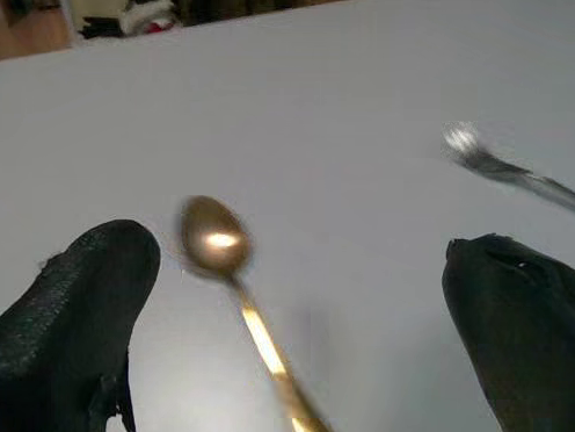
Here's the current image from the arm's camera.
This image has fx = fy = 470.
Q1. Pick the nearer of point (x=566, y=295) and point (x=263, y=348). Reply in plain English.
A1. Looks like point (x=566, y=295).

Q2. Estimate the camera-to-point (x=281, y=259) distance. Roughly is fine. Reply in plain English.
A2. Approximately 0.26 m.

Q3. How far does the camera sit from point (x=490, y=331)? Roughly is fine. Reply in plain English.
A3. Point (x=490, y=331) sits about 0.09 m away.

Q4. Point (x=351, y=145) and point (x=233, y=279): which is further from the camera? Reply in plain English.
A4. Looks like point (x=351, y=145).

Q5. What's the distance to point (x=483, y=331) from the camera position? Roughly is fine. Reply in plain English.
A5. I'd say 0.09 m.

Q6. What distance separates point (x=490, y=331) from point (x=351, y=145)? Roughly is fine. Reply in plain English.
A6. Roughly 0.28 m.

